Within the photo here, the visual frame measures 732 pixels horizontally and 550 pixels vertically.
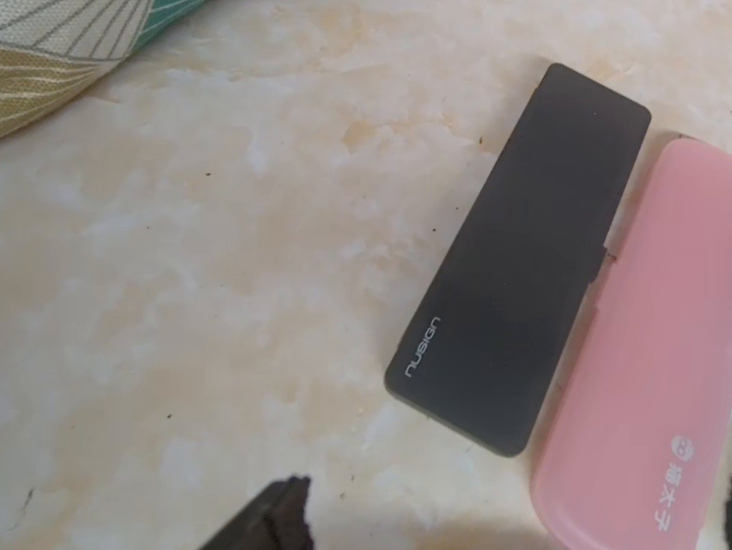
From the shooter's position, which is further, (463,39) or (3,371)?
(463,39)

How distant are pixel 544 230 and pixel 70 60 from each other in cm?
23.1

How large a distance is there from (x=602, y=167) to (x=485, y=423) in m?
0.138

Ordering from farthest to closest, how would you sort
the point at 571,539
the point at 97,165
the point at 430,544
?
the point at 97,165
the point at 430,544
the point at 571,539

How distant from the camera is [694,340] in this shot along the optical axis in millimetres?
230

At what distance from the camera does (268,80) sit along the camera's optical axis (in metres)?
0.315

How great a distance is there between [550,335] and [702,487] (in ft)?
0.298

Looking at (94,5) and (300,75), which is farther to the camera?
(300,75)

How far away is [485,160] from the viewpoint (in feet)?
0.947

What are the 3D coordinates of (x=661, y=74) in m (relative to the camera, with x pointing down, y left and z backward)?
(-0.123, -0.192, -0.298)

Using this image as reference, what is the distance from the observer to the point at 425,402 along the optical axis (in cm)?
22.9

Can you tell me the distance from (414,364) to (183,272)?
12.1 cm

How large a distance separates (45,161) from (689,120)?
1.171 ft

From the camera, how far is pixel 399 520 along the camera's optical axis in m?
0.239

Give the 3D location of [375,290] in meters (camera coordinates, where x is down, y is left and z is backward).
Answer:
(0.007, -0.007, -0.271)

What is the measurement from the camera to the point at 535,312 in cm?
23.7

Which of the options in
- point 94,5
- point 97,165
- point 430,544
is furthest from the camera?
point 97,165

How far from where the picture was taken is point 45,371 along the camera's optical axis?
27.5 centimetres

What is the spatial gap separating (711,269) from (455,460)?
0.518ft

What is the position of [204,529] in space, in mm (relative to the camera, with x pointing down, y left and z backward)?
(93, 59, -248)

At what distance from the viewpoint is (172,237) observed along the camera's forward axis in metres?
0.290

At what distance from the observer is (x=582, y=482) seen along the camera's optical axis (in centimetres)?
21.9

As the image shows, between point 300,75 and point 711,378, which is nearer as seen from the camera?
point 711,378
